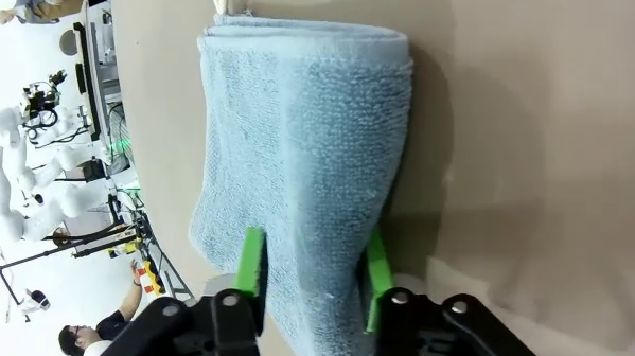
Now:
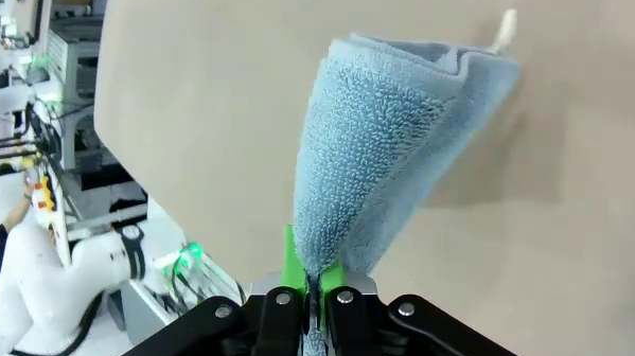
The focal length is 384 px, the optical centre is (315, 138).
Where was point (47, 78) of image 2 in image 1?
[127, 165]
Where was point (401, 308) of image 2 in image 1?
on the gripper
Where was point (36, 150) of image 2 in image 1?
[136, 235]
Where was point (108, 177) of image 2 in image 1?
hidden
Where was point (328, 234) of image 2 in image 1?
moved
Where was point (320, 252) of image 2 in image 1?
moved
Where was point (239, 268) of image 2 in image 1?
out of view
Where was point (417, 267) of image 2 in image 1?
out of view
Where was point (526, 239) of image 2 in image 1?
out of view
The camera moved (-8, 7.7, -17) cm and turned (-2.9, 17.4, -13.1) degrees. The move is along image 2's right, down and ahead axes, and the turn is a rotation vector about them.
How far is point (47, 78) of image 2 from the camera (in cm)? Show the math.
Match in image 1: (127, 165)
Lens distortion: too large to triangulate
Depth by eye ≈ 158.7 cm
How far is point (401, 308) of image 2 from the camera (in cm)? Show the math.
Match in image 1: it moves with the camera, so can't triangulate
Depth by eye ≈ 10.5 cm
